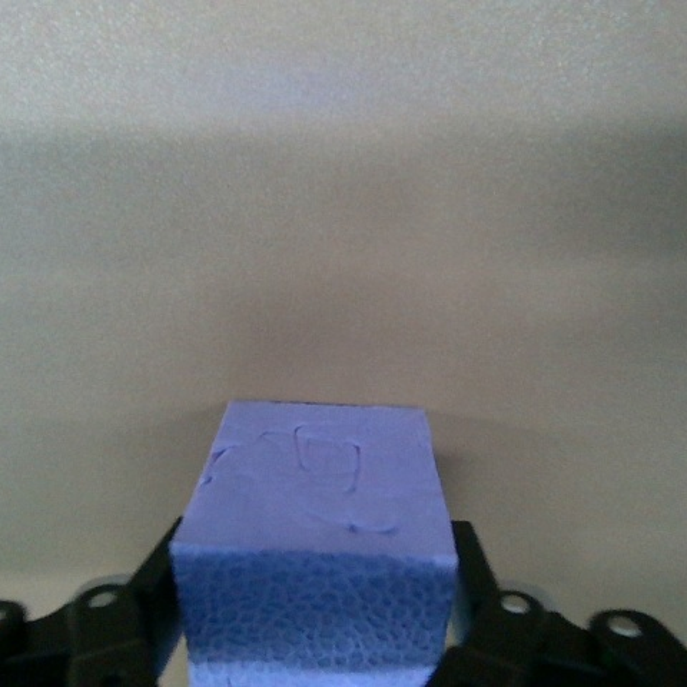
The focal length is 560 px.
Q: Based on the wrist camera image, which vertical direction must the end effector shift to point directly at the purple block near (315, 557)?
up

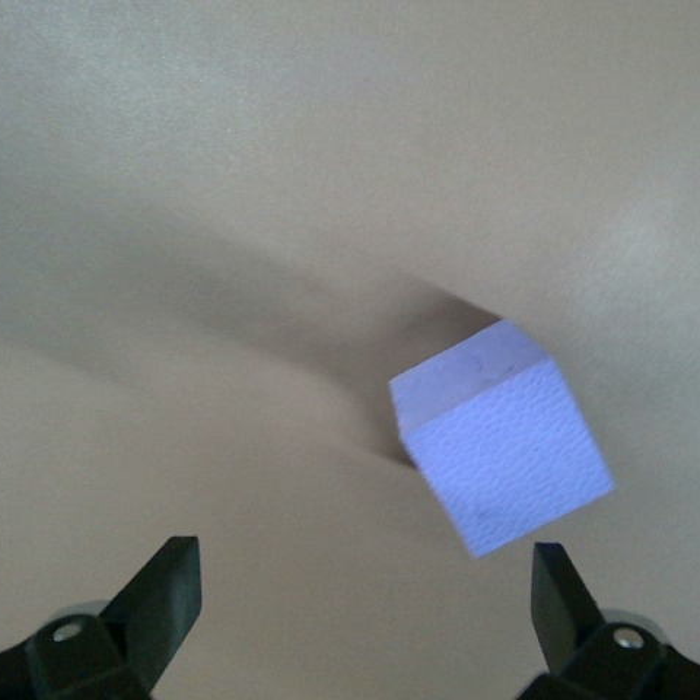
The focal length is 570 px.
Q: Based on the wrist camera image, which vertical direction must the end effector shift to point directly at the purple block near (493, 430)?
up

